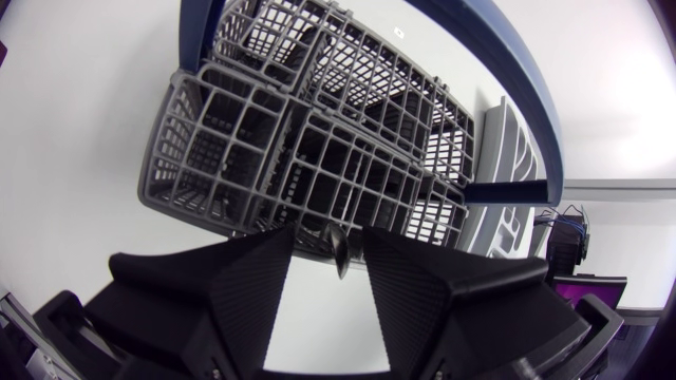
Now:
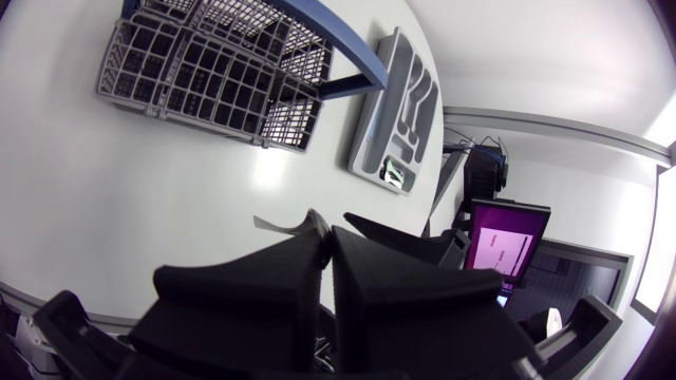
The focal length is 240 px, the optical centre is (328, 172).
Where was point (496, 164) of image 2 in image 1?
[579, 235]
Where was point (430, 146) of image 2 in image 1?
[526, 229]
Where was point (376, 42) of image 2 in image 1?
[482, 115]
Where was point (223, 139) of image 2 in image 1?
hidden
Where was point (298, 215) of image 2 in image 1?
hidden
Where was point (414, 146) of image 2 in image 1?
[515, 232]
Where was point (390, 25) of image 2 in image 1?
[493, 94]
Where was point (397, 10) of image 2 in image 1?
hidden
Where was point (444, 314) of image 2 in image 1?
on the gripper
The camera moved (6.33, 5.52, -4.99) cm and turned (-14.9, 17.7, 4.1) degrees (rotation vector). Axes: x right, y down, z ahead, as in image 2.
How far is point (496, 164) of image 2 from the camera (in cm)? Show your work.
In image 1: (579, 235)
Lens distortion: too large to triangulate
Depth by eye: about 105.6 cm
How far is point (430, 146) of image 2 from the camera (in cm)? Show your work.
In image 1: (526, 229)
Lens distortion: too large to triangulate
Depth by eye: about 78.4 cm
